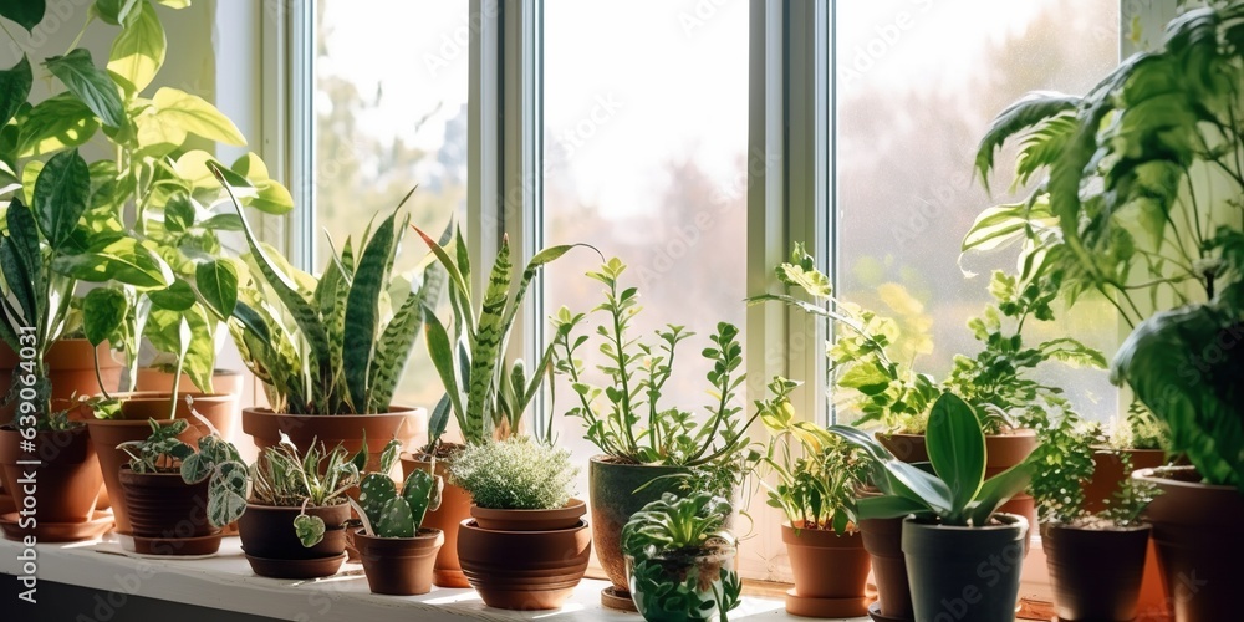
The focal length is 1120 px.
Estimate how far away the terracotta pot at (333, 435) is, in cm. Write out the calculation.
Endpoints: (244, 433), (425, 433)
Physical size ≈ 29.3 cm
Size in the image = 425 - 244 = 181 px
Distance from the camera = focal length × physical size / size in the image = 1120 × 29.3 / 181 = 181.3 cm
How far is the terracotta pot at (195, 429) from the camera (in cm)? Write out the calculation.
Endpoints: (237, 400), (116, 525)
Physical size ≈ 29.8 cm
Size in the image = √((237 - 116)² + (525 - 400)²) = 174 px
Distance from the camera = focal length × physical size / size in the image = 1120 × 29.8 / 174 = 191.8 cm
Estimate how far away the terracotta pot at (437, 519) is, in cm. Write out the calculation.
Endpoints: (430, 457), (467, 588)
Physical size ≈ 20.9 cm
Size in the image = √((467 - 430)² + (588 - 457)²) = 136 px
Distance from the camera = focal length × physical size / size in the image = 1120 × 20.9 / 136 = 172.1 cm
